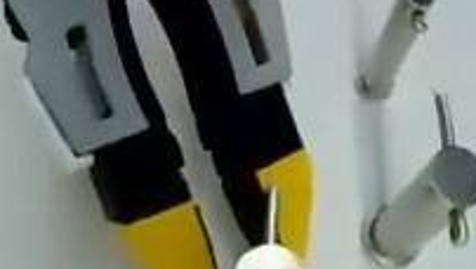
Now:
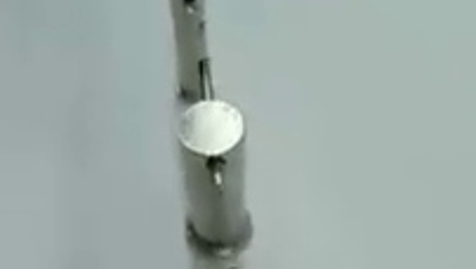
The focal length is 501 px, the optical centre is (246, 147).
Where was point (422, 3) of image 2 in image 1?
out of view
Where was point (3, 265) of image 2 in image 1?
hidden
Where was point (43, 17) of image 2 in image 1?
out of view
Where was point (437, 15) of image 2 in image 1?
out of view
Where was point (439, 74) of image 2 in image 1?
out of view
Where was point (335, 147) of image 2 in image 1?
out of view
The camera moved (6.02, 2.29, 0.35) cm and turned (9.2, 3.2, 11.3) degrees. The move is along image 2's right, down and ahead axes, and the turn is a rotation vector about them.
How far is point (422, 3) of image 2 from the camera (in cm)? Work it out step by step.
In image 1: out of view, so can't triangulate
Estimated depth ≈ 27.9 cm
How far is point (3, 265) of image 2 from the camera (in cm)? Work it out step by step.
In image 1: hidden, so can't triangulate
Estimated depth ≈ 17.8 cm
